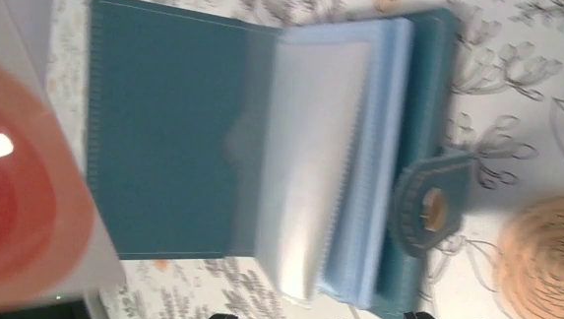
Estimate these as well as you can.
Input: Estimate the distance from the camera to pixel (158, 121).
Output: The camera is 0.178 m from pixel (158, 121).
Input: How much is the distance from pixel (259, 103) to pixel (393, 290)?
Output: Estimated: 0.098 m.
Input: Which one is farther, camera-wise: pixel (13, 260) or pixel (393, 290)?
Output: I think pixel (393, 290).
Input: How far off is pixel (179, 52) from whoever took this picture?
Output: I'd say 0.177 m.
Input: Could you estimate how far pixel (272, 160) is from the camera?
Output: 0.180 m from the camera.
